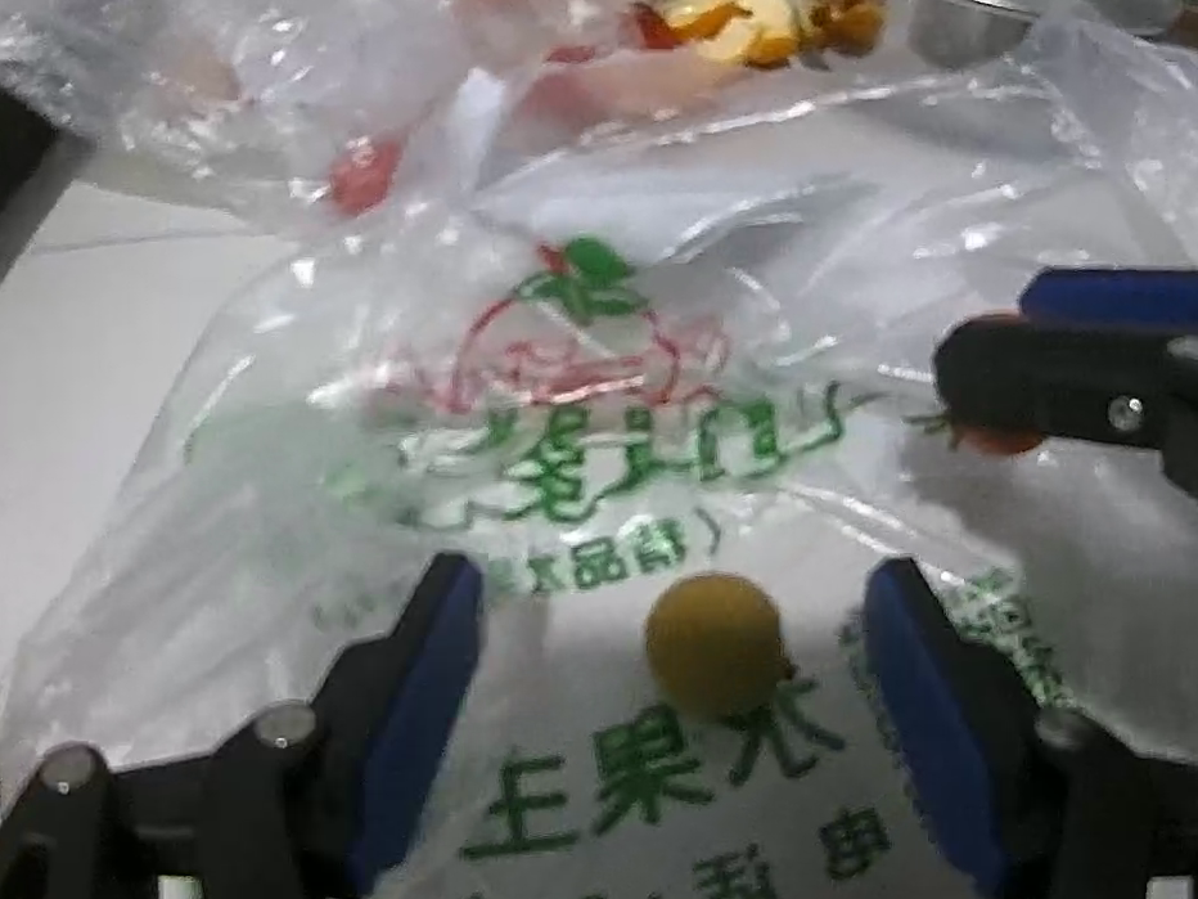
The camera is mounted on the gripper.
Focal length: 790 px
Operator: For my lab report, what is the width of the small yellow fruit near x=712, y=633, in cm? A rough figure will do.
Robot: 2
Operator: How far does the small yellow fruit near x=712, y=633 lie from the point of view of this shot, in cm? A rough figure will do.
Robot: 13
